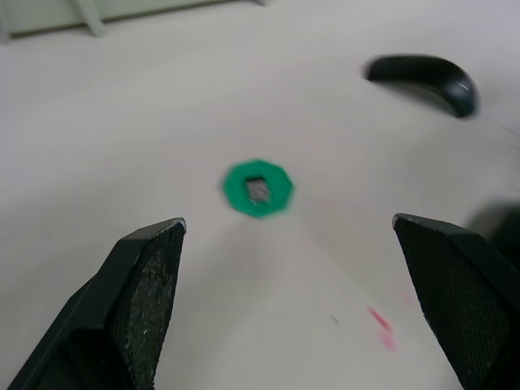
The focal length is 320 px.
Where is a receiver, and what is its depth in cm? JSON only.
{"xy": [257, 189], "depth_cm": 22.0}
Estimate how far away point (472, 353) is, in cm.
6.6
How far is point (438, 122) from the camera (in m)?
0.299
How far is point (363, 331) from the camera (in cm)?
14.9
